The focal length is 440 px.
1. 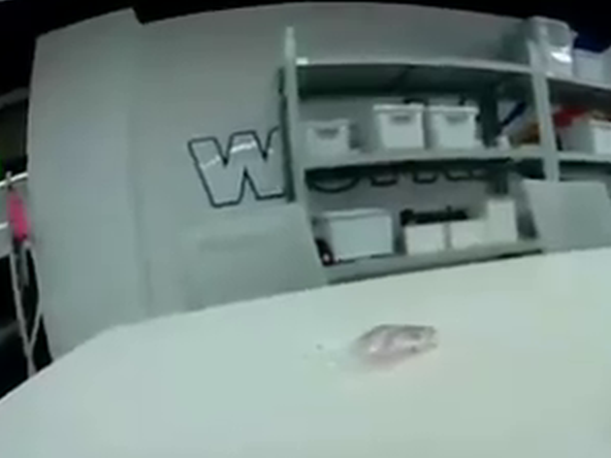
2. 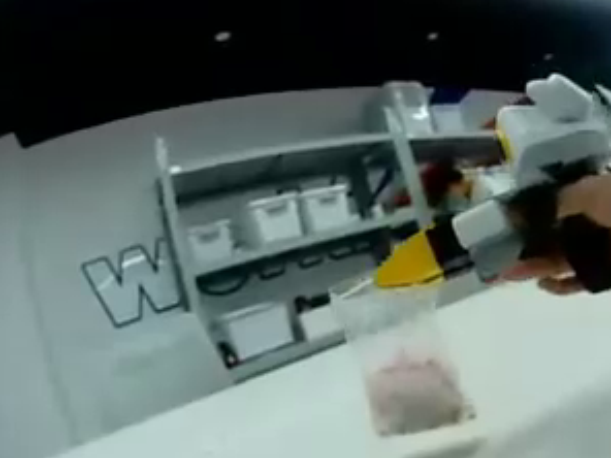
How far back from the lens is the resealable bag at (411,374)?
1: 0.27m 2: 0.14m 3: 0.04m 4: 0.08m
1
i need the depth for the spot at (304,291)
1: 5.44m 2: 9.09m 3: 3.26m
3
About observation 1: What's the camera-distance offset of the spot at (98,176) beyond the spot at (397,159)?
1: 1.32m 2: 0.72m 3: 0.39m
3
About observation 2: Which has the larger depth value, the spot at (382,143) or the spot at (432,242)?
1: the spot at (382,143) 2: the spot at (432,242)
1
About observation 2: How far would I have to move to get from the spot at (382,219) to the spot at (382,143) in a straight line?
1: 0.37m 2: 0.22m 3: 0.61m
3
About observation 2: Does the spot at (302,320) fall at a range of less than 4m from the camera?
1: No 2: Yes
2
